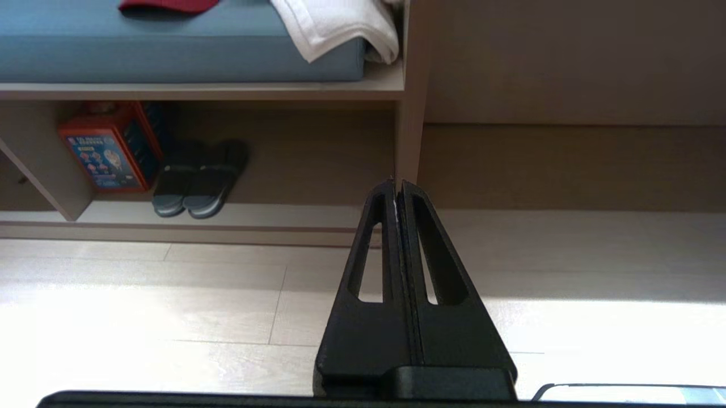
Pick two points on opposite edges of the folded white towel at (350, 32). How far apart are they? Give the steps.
Actual span: about 18.3 cm
Opposite edges: (288, 32), (396, 32)
Apparent span = 396 - 288 = 108 px
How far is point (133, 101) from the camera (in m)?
0.91
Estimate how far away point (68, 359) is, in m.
0.74
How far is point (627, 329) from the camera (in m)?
0.76
